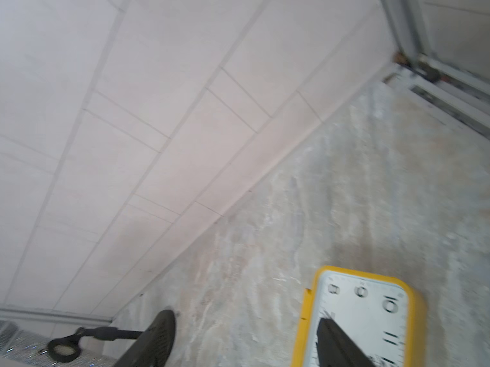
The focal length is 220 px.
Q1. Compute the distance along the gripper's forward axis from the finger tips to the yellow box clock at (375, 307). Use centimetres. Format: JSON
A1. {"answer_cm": 8.1}

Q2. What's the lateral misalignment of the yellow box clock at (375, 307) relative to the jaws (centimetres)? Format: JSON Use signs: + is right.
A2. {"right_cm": 12.4}

